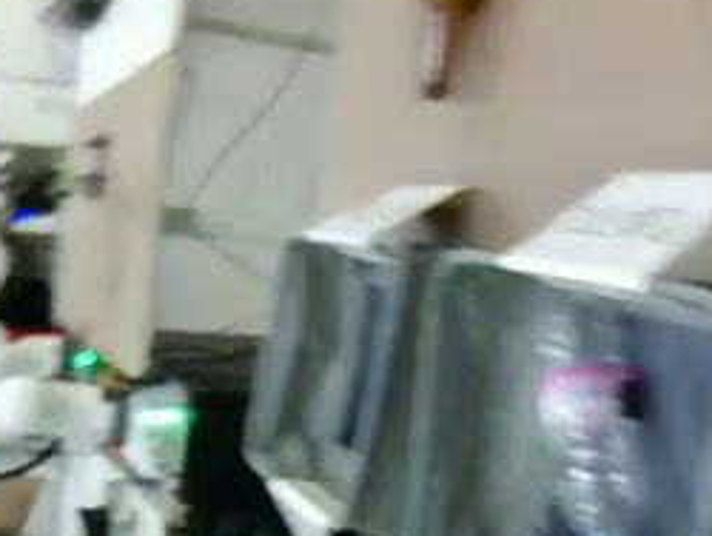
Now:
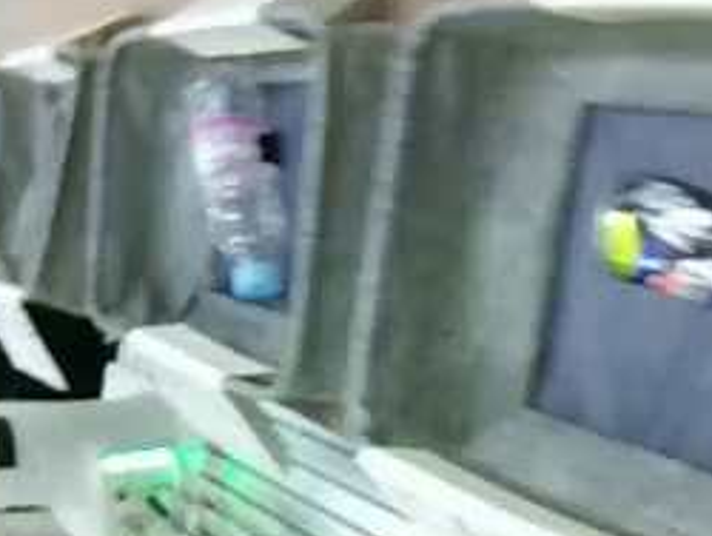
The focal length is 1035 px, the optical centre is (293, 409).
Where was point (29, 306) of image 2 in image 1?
[337, 531]
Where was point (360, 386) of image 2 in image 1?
out of view
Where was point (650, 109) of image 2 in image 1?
out of view
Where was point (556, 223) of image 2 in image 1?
out of view
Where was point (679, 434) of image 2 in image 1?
out of view
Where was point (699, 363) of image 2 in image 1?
out of view
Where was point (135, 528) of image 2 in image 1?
out of view
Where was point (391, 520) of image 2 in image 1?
out of view
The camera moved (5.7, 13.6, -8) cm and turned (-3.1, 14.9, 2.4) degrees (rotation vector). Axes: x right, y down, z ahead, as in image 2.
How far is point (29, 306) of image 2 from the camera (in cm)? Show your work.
Same point in image 1: (337, 531)
Lens distortion: small
With the camera's turn undone = (337, 531) rotated by (3.1, -14.9, -2.4) degrees = (69, 480)
Disparity in y = 480 - 306 = 174 px
Pixels from centre = 480 - 409 = 71 px
Depth = (focal length * move down - pixels from centre * move ahead) / disparity = (1035 * 13.6 - 71 * (-8)) / 174 = (14076 - (-568)) / 174 = 14644 / 174 = 84.2 cm
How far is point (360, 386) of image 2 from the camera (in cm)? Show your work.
Same point in image 1: out of view, so can't triangulate
Estimated depth ≈ 49.7 cm
